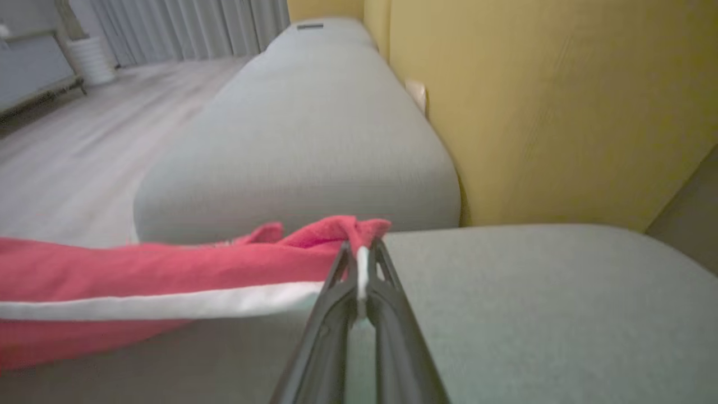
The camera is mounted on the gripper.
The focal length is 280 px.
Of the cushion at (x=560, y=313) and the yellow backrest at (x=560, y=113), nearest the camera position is the cushion.
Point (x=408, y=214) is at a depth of 45.1 cm.
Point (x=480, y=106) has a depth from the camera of 42.3 cm.
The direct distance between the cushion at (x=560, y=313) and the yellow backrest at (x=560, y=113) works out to 23.8 cm.
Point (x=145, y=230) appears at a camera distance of 43.9 cm.
